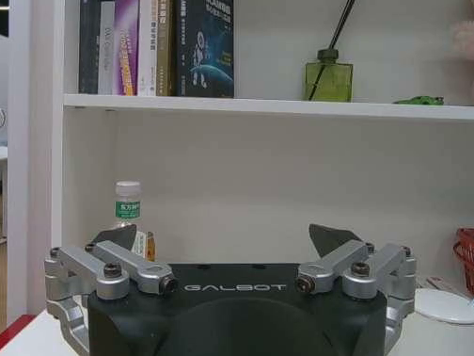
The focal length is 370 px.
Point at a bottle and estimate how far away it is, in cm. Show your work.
Position in the image: (327, 77)
Edges: (304, 74), (352, 74)
Size in the image = 352 - 304 = 48 px
Actual size ~ 9.2 cm
Distance from the camera = focal length * actual size / size in the image = 370 * 9.2 / 48 = 70.9 cm
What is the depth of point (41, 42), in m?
0.84
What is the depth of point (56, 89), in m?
0.58
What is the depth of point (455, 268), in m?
0.75
